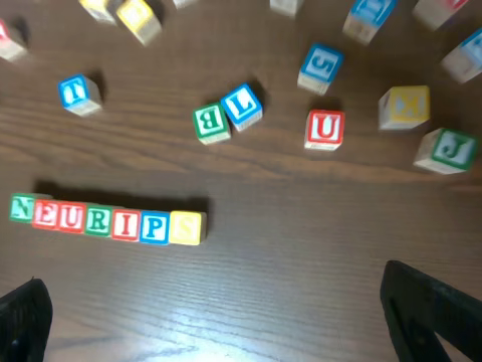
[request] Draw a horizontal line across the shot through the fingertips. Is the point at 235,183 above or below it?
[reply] above
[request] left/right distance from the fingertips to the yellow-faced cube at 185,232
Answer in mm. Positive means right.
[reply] -21
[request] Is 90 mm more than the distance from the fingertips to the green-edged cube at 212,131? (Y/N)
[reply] N
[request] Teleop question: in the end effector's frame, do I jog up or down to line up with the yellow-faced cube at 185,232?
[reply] down
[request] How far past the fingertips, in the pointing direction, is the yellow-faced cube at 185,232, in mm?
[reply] 190
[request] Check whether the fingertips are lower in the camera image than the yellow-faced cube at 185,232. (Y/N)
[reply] Y
